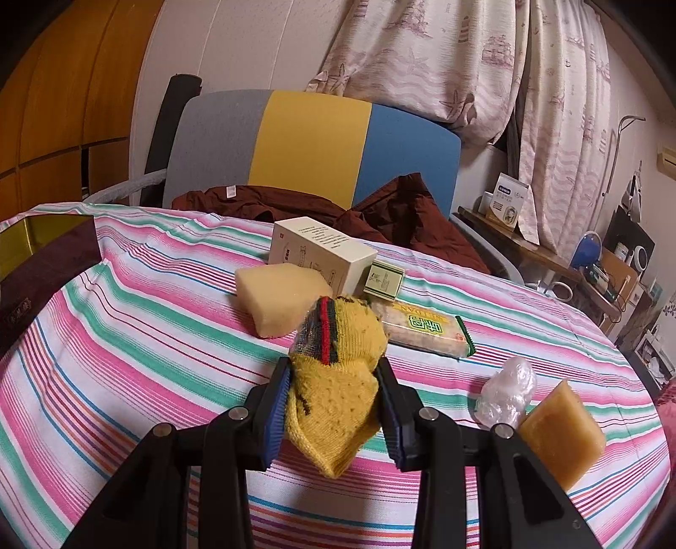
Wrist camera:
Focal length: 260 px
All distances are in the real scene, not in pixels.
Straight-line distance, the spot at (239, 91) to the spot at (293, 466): 112.3 centimetres.
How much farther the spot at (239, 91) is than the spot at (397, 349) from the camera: 52.0 centimetres.
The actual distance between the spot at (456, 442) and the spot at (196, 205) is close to 88.4 centimetres.
